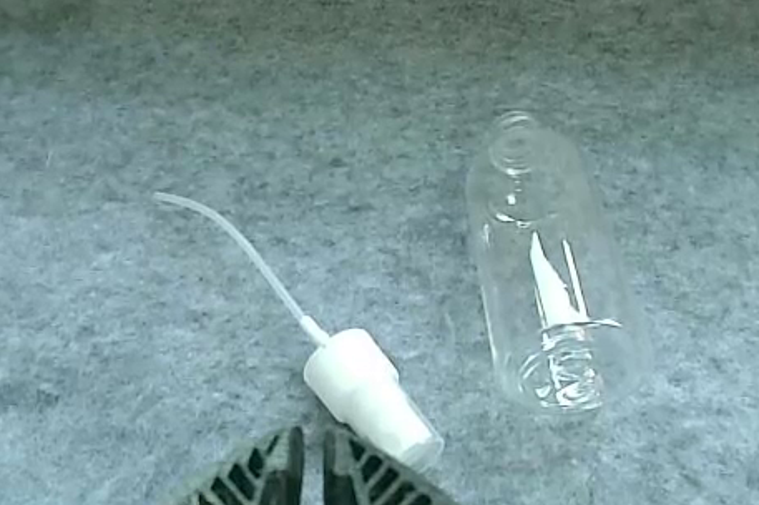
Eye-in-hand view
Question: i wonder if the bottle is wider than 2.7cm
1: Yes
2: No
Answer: 1

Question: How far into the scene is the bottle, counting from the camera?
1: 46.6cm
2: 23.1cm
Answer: 2

